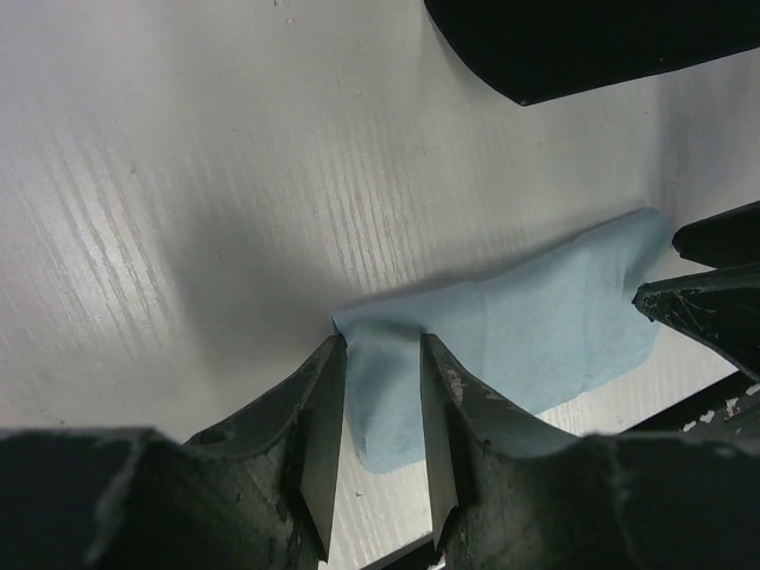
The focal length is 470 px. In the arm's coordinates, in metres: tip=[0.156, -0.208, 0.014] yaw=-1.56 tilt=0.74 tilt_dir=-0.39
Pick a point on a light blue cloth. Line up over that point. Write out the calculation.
Light blue cloth: at (550, 329)
Spot straight below the gripper: (378, 342)
Gap right in the picture ≈ 0.072 m
Gap up in the picture ≈ -0.005 m (measured parallel to the ground, though from here the point appears above the landing spot)
Picture right, in the arm's axes = (cos(yaw), sin(yaw)) = (cos(-1.56), sin(-1.56)) = (0.011, -1.000)
Picture up, in the arm's axes = (-sin(yaw), cos(yaw)) = (1.000, 0.011)
Move = gap right × picture right + gap up × picture up = 0.072 × (0.011, -1.000) + (-0.005) × (1.000, 0.011) = (-0.004, -0.072) m
Goal = tip + move = (0.156, -0.208) + (-0.004, -0.072) = (0.152, -0.280) m
Length of the move = √((-0.004)² + (-0.072)²) = 0.072 m
Lined up to begin with (within 0.02 m)? 0.072 ≥ 0.02, so no
